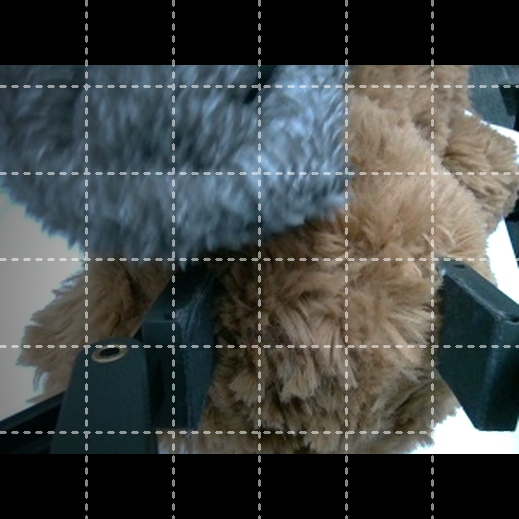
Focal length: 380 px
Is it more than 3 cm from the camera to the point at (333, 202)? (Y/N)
Y

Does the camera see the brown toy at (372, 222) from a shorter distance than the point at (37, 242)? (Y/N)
Y

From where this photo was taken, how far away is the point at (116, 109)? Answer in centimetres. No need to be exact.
8 cm

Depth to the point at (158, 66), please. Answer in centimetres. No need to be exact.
8 cm

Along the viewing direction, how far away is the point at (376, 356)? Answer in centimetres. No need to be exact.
8 cm

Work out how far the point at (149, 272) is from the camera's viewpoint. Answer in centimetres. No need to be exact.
9 cm

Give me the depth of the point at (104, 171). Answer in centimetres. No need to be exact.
8 cm

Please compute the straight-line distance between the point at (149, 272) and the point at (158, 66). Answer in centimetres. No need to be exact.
4 cm

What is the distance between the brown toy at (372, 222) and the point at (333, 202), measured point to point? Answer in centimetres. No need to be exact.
1 cm

